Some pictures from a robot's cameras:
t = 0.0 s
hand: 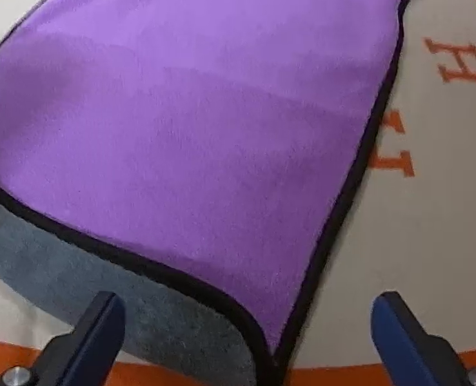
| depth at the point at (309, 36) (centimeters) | 24.8 |
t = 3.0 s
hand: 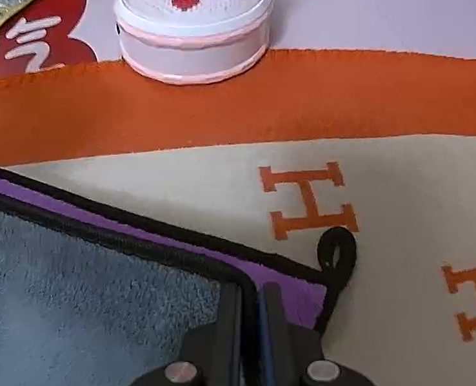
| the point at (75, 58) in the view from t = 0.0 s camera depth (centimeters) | 25.1 |
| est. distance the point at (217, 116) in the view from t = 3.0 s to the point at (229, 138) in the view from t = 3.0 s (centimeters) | 1.8 |
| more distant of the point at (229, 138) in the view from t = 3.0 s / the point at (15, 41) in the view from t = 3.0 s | point at (15, 41) in the view from t = 3.0 s |
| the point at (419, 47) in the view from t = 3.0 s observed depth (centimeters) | 28.5 |
